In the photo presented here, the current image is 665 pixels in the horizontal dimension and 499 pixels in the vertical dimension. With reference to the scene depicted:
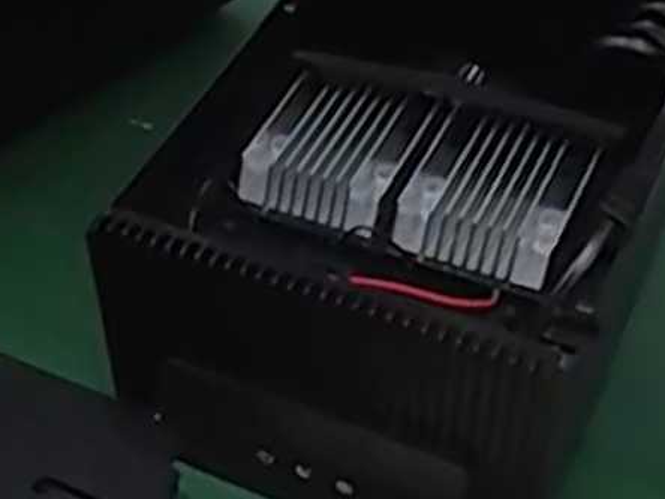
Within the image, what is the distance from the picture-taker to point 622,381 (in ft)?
2.224

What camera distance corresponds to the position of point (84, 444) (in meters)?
0.449

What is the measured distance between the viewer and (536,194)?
516mm

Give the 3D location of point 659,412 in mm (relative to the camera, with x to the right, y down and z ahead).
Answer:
(175, 88, 675)

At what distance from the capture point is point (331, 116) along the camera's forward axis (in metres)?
0.546

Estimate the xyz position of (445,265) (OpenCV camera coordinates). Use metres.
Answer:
(0.046, 0.007, 0.505)

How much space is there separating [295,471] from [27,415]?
120 millimetres

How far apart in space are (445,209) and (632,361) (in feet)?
0.698

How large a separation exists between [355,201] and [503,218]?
6.2cm

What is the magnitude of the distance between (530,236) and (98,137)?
0.340 m

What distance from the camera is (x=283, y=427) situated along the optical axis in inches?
20.06

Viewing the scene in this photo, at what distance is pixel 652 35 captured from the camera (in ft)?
1.774

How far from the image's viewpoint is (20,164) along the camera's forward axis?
0.701m

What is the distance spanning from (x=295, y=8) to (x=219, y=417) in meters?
0.204

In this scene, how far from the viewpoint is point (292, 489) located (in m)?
0.511

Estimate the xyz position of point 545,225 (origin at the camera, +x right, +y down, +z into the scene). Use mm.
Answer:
(86, -10, 507)

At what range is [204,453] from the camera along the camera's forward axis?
51.5 centimetres
